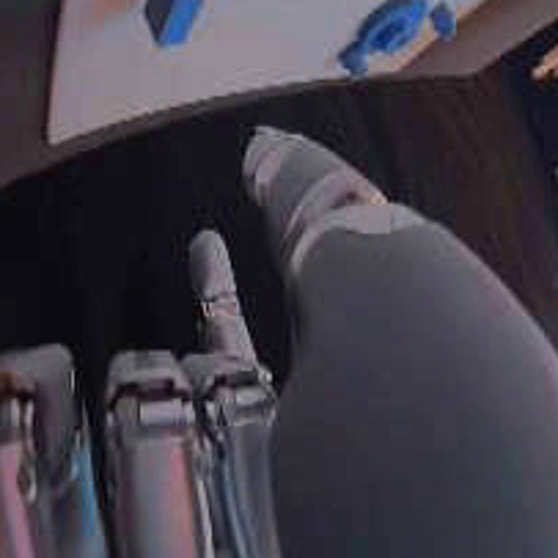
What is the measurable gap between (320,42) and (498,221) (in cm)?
146.6

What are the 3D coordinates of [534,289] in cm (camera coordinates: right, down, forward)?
(122.7, 2.4, 151.3)

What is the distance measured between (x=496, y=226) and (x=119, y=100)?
5.097ft

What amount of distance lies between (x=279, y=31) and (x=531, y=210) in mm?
2069

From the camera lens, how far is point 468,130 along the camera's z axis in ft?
4.71

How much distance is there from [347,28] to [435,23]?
0.352 ft

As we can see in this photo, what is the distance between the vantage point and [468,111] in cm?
149.1

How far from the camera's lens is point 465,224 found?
3.970 feet

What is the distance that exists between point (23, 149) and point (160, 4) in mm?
110

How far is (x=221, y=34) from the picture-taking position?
0.611 feet

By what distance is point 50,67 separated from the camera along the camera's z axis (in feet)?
0.45

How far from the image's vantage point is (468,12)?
33.7 cm

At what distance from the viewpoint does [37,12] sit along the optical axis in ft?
0.36

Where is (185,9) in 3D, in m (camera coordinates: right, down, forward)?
(-0.034, -0.077, 0.119)

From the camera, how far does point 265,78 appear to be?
265mm

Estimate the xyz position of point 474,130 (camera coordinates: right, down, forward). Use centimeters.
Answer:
(86.4, -55.2, 147.4)

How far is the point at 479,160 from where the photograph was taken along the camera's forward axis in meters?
1.43

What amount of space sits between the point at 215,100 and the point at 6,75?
152 mm
